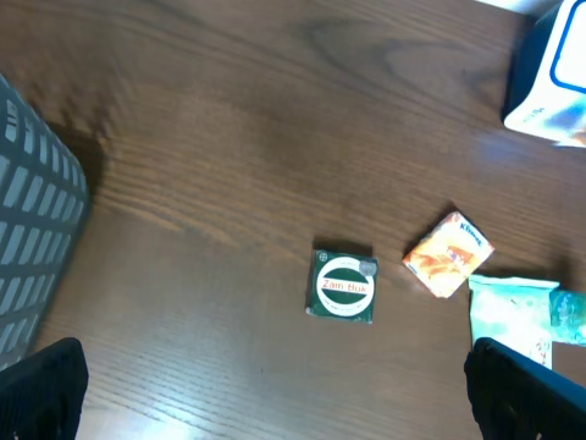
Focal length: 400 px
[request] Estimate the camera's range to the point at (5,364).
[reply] 31.6 cm.
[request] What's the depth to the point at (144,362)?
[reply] 37.9 cm.
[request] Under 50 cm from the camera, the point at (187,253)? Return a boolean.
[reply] True
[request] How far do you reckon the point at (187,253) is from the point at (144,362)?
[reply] 11.3 cm.
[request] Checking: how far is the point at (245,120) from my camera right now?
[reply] 42.6 cm.
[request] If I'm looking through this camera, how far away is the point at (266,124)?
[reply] 42.8 cm.
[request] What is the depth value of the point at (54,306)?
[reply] 37.7 cm.
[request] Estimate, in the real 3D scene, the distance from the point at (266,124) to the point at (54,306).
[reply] 28.4 cm.
